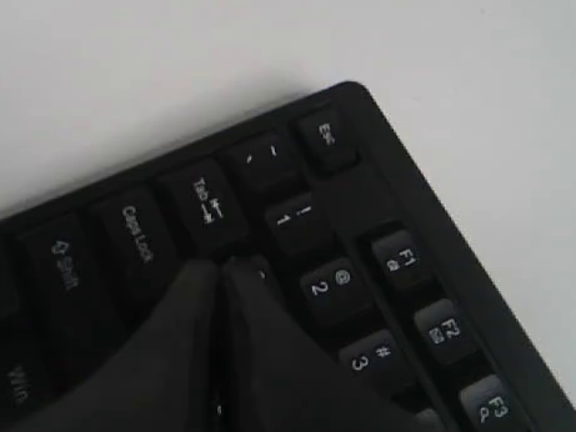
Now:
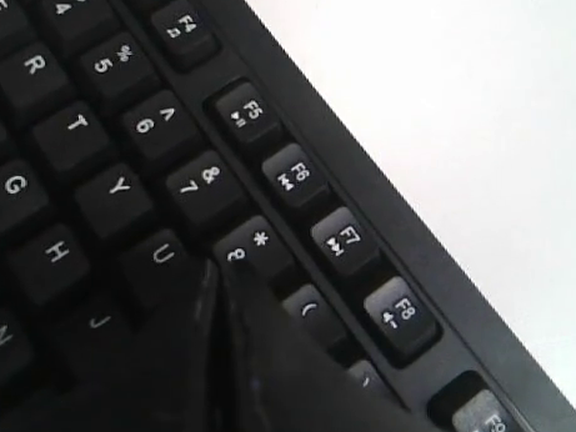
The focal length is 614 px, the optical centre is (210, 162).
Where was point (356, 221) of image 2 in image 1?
moved
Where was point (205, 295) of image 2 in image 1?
on the gripper
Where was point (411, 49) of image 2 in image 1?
out of view
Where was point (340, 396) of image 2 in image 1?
on the gripper
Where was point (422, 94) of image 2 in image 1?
out of view
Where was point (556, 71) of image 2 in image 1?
out of view
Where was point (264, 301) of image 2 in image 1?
on the gripper
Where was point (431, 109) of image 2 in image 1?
out of view
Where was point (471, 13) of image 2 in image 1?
out of view
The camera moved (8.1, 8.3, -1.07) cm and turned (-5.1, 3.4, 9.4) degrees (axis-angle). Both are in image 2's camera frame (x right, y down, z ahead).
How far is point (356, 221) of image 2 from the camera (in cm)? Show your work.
Match in image 1: it moved, so can't triangulate
Depth by eye ≈ 14.2 cm
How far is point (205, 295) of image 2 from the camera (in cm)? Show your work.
Match in image 1: it moves with the camera, so can't triangulate
Depth by eye ≈ 9.9 cm
